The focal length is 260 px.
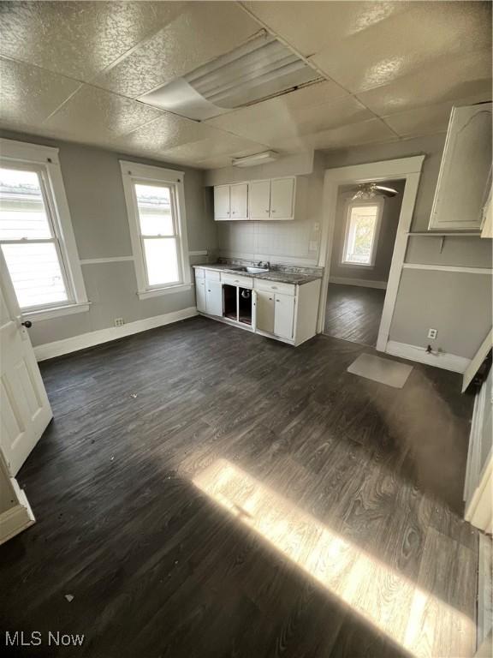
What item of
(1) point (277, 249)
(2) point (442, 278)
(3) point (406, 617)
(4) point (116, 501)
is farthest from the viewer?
(1) point (277, 249)

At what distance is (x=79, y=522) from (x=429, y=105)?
12.3 feet

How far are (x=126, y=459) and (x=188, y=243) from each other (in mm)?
3574

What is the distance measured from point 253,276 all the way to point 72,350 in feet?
8.71

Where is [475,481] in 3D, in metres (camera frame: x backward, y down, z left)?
(-1.56, 0.92, -1.38)

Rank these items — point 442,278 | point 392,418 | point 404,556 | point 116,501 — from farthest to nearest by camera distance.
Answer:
point 442,278, point 392,418, point 116,501, point 404,556

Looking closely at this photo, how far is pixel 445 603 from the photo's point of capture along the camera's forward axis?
45.6 inches

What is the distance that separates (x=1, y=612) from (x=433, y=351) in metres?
3.91

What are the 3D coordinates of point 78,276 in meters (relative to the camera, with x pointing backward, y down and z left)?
(-3.34, -0.68, 2.17)

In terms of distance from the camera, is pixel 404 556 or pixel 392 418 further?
pixel 392 418

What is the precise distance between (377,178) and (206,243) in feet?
9.45

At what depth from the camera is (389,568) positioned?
1277 mm

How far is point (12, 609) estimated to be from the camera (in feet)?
3.71

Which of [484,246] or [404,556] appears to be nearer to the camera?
[404,556]

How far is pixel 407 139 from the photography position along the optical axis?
2.75 m

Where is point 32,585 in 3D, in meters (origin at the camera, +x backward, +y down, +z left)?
(-1.21, 1.19, 1.00)

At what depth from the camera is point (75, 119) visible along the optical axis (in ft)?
7.52

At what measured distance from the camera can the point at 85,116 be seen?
222cm

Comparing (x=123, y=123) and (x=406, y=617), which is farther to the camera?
(x=123, y=123)

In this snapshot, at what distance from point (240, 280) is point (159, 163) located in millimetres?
2095

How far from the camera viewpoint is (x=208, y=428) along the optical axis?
216cm

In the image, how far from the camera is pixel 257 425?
2.20 metres

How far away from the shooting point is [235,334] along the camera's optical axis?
403cm
